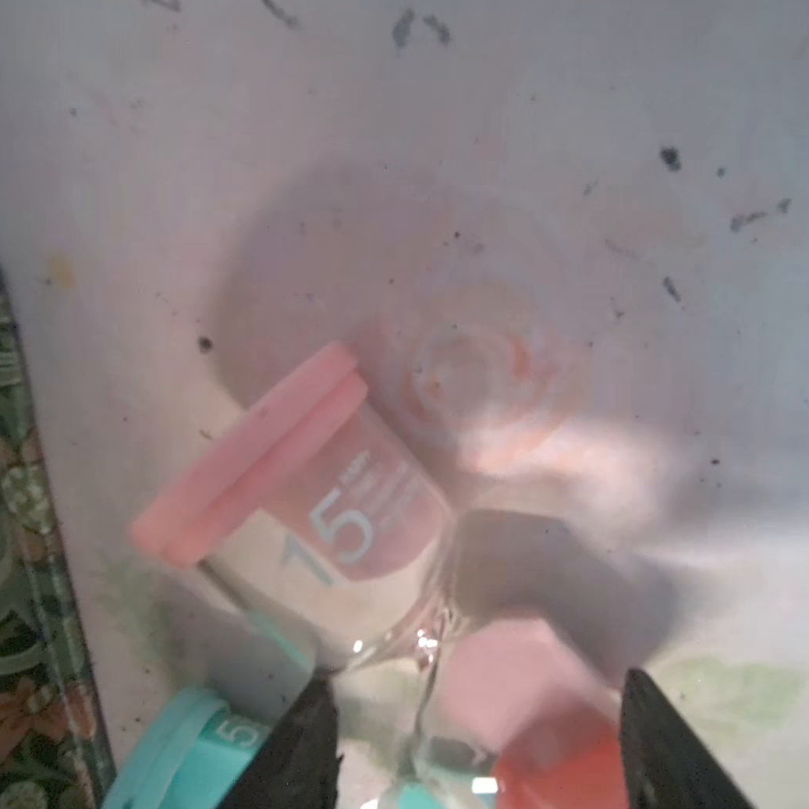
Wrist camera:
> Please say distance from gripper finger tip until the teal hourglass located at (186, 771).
Approximately 8.0 centimeters.
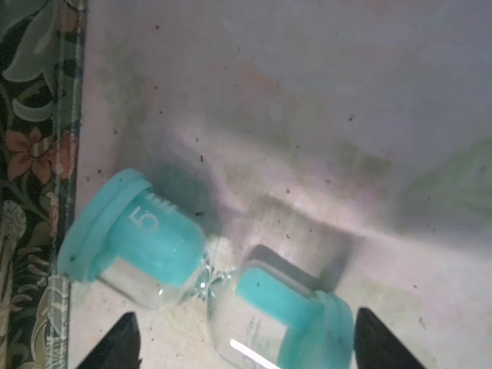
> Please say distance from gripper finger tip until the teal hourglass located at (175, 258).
Approximately 3.2 centimeters.
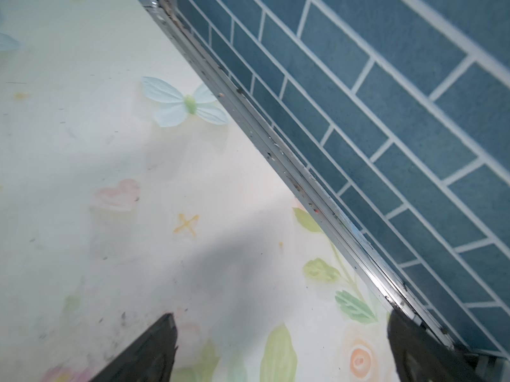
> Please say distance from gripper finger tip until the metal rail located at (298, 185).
Approximately 20.7 centimeters.
